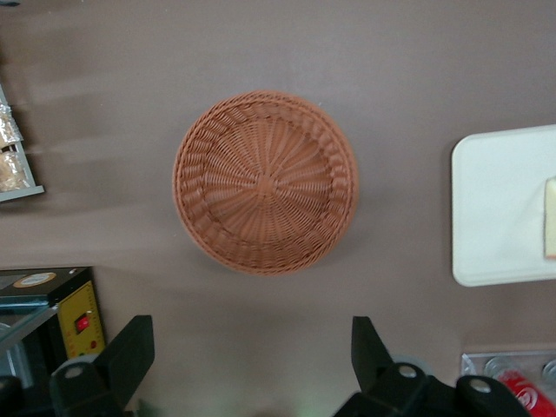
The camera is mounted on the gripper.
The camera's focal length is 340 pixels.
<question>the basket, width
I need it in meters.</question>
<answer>It measures about 0.292 metres.</answer>
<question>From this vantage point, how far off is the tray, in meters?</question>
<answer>Around 0.574 metres.</answer>
